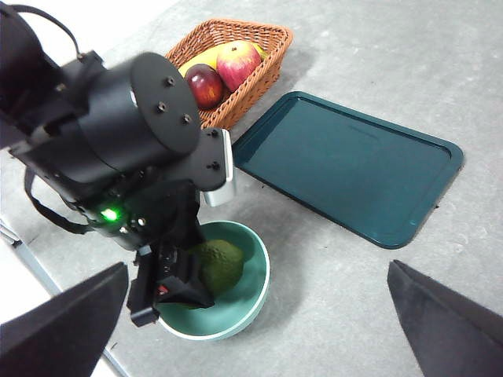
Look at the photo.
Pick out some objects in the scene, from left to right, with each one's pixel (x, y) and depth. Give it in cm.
red apple: [206, 85], 52.3 cm
yellow banana: [209, 56], 57.4 cm
mint green bowl: [235, 309], 35.6 cm
red apple: [236, 61], 51.8 cm
brown wicker basket: [275, 40], 57.0 cm
dark green tray: [379, 180], 42.1 cm

